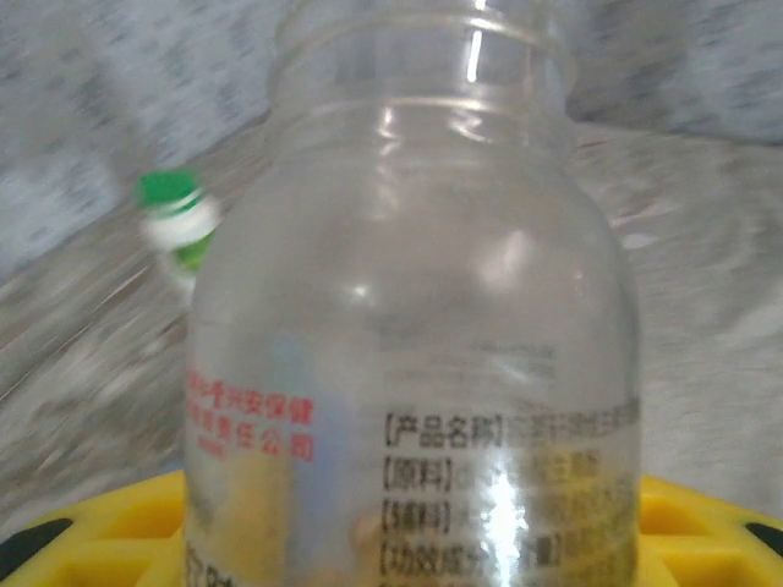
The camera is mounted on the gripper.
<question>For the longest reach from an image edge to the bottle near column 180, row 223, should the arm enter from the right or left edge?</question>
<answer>Right.</answer>
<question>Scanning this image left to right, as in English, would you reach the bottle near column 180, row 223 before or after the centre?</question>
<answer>Before.</answer>
